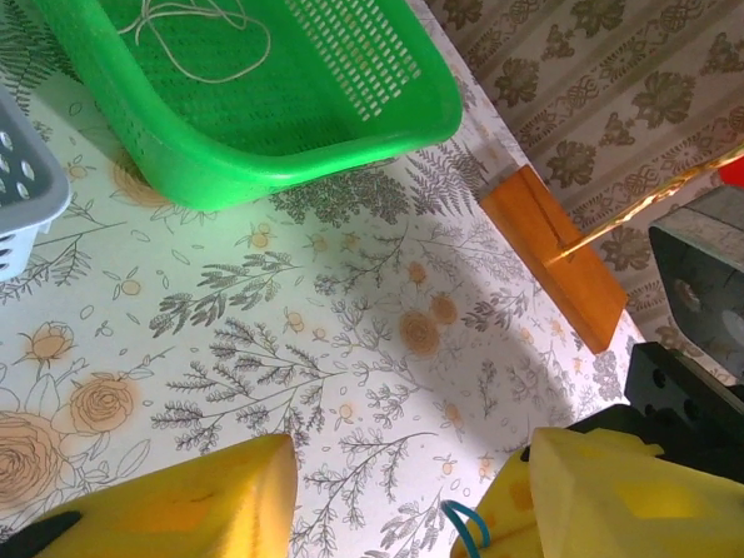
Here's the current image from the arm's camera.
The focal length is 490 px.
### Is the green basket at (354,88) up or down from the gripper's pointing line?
up

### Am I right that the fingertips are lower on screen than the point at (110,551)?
no

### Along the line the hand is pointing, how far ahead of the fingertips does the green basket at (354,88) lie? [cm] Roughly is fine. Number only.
39

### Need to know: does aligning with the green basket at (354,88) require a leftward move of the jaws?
yes

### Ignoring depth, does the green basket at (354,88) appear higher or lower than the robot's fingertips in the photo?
higher

